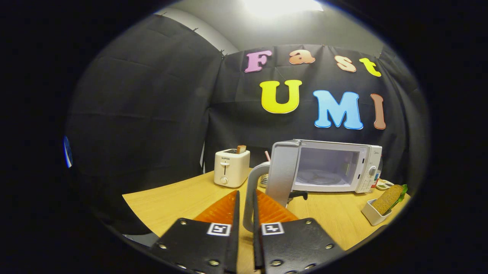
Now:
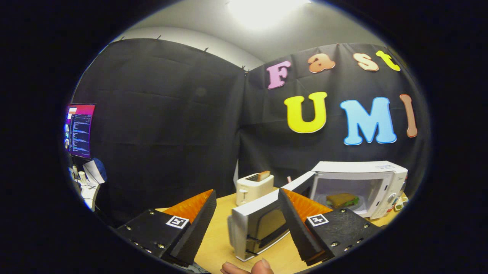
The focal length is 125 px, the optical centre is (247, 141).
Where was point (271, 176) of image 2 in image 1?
[248, 151]
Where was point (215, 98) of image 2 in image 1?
[190, 74]
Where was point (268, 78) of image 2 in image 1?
[246, 63]
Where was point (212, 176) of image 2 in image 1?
[179, 156]
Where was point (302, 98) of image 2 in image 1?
[277, 83]
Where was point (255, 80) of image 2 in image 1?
[232, 63]
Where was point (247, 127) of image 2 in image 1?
[217, 106]
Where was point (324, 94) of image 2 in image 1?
[299, 82]
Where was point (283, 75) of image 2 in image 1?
[262, 62]
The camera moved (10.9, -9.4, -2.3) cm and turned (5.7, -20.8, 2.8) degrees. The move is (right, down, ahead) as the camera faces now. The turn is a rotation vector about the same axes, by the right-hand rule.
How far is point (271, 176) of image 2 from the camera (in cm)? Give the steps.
Match in image 1: (248, 151)
Lens distortion: too large to triangulate
Depth ≈ 60.9 cm
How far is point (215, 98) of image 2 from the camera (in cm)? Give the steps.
Match in image 1: (190, 74)
Lens distortion: too large to triangulate
Depth ≈ 96.9 cm
